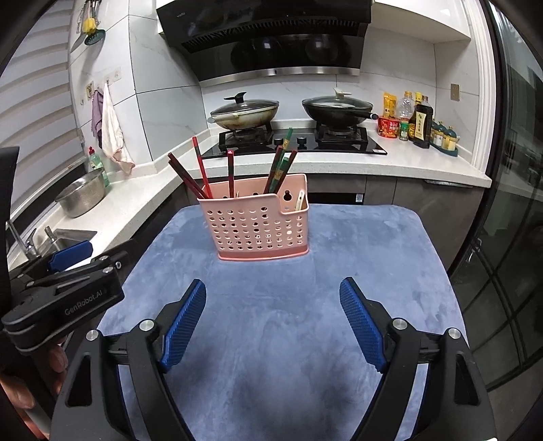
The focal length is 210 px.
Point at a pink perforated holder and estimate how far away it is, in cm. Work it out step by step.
Location: (253, 225)
Endpoints: (207, 223), (307, 214)
Span in pixels = √((307 - 207)² + (223 - 214)²) = 100 px
Real span ≈ 17.9 cm
Distance from the camera = focal length × real span / span in pixels = 210 × 17.9 / 100 = 37.6 cm
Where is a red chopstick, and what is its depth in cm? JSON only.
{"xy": [195, 141], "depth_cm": 34.9}
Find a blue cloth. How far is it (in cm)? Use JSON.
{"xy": [274, 365], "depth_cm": 25.0}
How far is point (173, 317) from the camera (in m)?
0.082
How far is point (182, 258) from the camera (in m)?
0.437
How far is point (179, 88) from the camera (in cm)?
81.9
